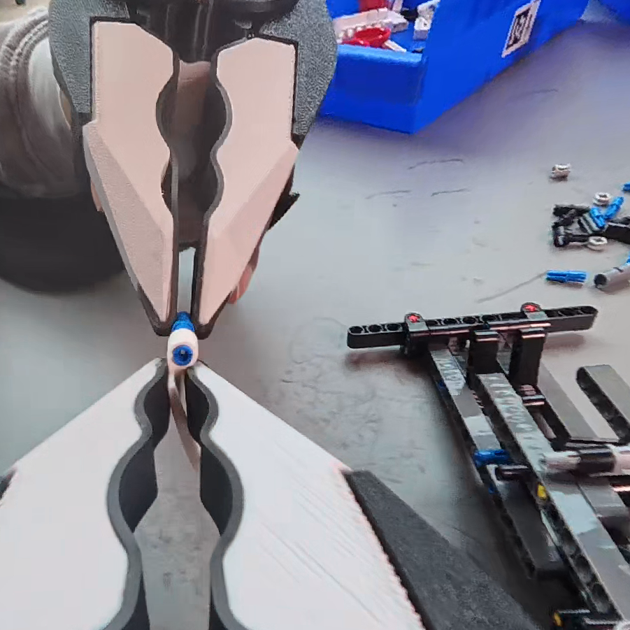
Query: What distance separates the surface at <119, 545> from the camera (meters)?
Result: 0.072 m
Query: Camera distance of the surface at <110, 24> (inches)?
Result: 7.2 in
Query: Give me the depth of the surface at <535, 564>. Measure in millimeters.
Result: 170 mm
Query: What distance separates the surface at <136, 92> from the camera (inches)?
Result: 6.8 in
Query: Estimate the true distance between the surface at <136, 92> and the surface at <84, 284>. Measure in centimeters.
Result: 16.9 cm
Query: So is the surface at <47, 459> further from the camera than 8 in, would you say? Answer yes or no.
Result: no
